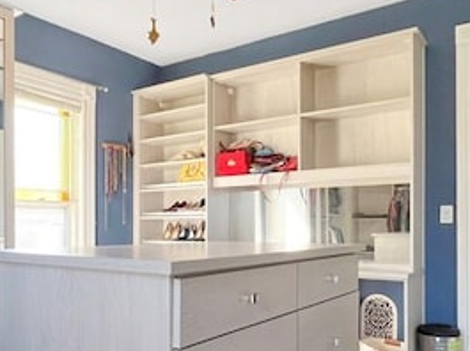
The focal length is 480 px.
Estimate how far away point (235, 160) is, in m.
3.760
